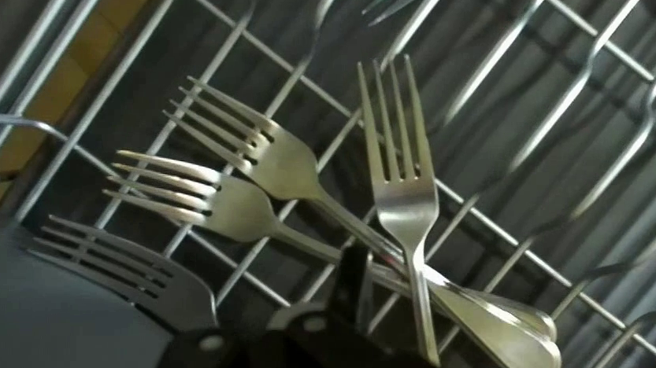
From end to end, how long is the fork at [121, 265]? I need it in mm. A rough figure will do. Tell me briefly. 80 mm or so.
Depth reading at the fork at [121, 265]? I need it in mm. A rough figure will do. Tell me briefly. Around 260 mm.
